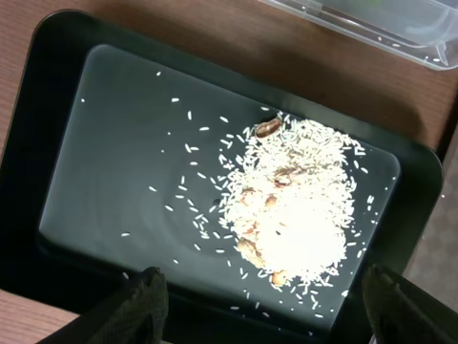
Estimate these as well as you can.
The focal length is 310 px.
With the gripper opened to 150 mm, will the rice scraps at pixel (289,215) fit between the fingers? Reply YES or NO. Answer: YES.
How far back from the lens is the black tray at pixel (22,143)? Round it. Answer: Roughly 20 cm.
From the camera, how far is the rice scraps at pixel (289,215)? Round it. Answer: Roughly 23 cm.
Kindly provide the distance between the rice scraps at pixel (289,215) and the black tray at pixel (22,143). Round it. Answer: Roughly 19 cm.
